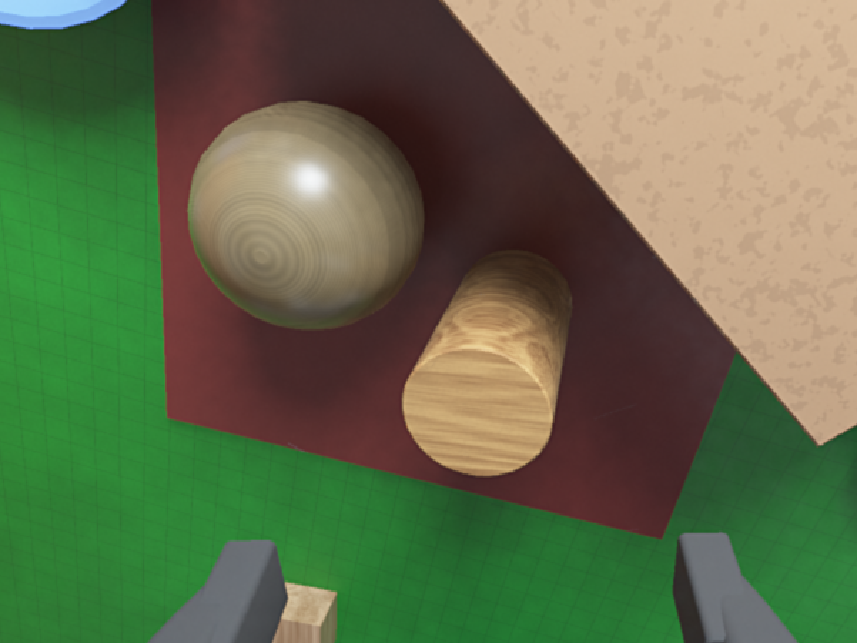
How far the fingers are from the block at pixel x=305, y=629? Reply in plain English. About 0.224 m from the block at pixel x=305, y=629.
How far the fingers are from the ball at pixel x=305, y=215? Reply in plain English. About 0.100 m from the ball at pixel x=305, y=215.
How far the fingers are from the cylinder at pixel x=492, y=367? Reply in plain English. About 0.059 m from the cylinder at pixel x=492, y=367.
